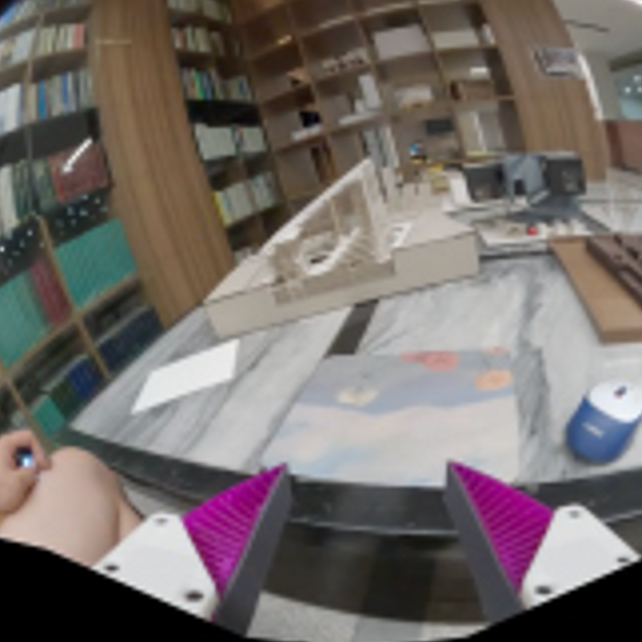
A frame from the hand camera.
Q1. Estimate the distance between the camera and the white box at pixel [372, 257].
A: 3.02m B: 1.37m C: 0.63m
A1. C: 0.63m

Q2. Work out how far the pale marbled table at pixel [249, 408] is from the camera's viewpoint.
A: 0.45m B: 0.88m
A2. A: 0.45m

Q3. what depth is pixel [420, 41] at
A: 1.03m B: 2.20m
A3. B: 2.20m

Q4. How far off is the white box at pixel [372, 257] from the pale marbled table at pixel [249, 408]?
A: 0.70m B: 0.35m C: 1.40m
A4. B: 0.35m

